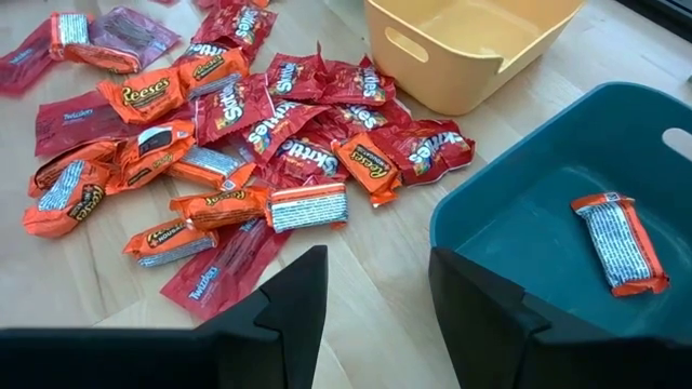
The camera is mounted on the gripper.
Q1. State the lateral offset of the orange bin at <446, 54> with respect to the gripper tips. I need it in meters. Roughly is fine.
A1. Close to 0.06 m right.

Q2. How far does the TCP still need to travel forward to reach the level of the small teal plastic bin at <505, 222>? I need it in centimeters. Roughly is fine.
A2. Looks like 15 cm.

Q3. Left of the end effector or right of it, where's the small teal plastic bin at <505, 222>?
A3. It's right for the small teal plastic bin at <505, 222>.

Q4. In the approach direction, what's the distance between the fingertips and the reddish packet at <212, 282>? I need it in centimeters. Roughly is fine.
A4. Estimated 11 cm.

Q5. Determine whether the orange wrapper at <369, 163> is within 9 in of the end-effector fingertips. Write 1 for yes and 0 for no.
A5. 1

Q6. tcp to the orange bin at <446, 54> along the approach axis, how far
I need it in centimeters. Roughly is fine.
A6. About 19 cm.

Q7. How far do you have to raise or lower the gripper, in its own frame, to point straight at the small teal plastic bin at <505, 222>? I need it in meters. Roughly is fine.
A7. The gripper's vertical error to the small teal plastic bin at <505, 222>, expressed in its own frame, is 0.06 m down.

